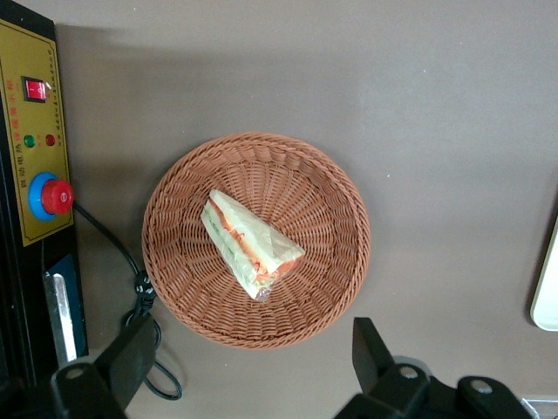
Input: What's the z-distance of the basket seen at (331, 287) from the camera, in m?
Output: 0.475
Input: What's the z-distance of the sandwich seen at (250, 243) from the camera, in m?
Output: 0.383
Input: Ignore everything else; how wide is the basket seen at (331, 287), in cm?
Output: 29.0
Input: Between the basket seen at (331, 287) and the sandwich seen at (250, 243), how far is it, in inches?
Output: 6.1
